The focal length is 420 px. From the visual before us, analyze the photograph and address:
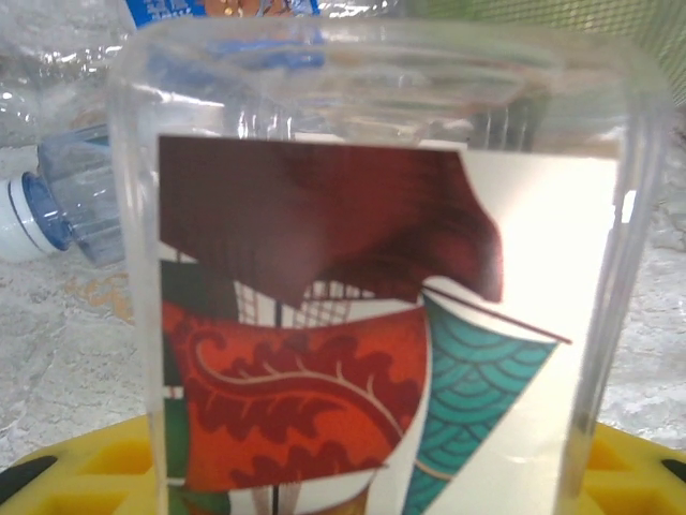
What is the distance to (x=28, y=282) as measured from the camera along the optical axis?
0.19 m

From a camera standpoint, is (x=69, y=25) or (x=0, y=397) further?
(x=69, y=25)

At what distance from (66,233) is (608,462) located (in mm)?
204

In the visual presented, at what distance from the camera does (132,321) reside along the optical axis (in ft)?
0.64

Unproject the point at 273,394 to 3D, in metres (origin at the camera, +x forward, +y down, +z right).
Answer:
(0.051, 0.017, -0.009)

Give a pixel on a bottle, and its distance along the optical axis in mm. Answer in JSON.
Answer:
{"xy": [364, 300], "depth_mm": 51}

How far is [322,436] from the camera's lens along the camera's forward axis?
51mm

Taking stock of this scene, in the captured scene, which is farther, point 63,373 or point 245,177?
point 63,373

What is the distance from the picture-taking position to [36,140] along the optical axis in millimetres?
199

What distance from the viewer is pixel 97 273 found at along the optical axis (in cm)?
19.5

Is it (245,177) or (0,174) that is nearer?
(245,177)

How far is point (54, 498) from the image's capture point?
0.05 meters

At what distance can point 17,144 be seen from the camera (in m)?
0.20

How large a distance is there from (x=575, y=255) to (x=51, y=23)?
265mm

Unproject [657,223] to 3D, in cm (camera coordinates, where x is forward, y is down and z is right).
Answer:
(29.2, -2.4, 21.7)

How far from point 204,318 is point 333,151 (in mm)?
25

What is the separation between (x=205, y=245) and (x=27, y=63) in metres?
0.23

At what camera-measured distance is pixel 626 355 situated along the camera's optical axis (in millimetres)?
267
